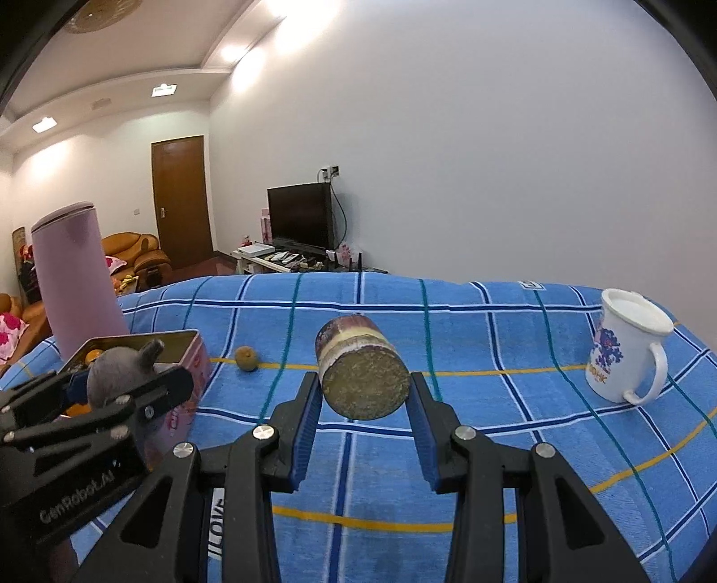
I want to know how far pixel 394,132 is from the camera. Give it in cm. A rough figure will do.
129 centimeters
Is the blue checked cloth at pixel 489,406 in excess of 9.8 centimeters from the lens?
Yep
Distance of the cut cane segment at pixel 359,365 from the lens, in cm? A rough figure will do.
10 centimeters
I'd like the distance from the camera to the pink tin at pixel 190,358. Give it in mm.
228 millimeters
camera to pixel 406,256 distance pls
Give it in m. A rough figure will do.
1.53 meters
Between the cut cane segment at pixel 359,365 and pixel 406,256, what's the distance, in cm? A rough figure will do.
148 centimeters
